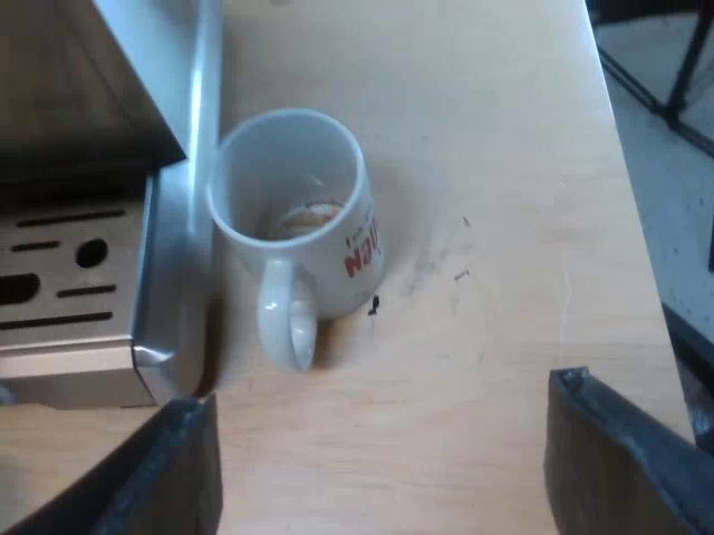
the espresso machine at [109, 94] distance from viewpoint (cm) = 36.4
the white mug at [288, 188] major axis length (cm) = 12.4
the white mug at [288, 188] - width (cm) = 7.4
